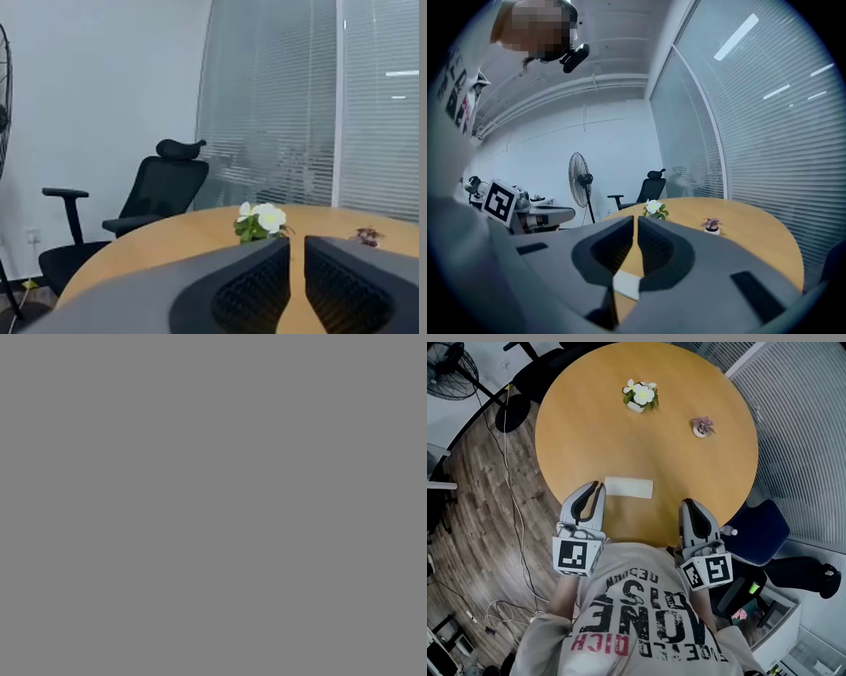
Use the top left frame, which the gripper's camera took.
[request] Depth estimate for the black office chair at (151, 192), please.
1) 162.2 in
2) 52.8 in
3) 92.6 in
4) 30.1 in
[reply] 2) 52.8 in
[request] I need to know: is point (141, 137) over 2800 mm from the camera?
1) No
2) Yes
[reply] 1) No
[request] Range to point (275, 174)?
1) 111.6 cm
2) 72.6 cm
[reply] 1) 111.6 cm
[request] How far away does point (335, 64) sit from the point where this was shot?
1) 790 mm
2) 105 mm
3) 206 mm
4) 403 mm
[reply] 1) 790 mm
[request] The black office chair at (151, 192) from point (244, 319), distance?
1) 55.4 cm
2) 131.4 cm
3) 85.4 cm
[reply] 2) 131.4 cm
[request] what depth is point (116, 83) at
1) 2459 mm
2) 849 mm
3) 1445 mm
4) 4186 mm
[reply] 3) 1445 mm
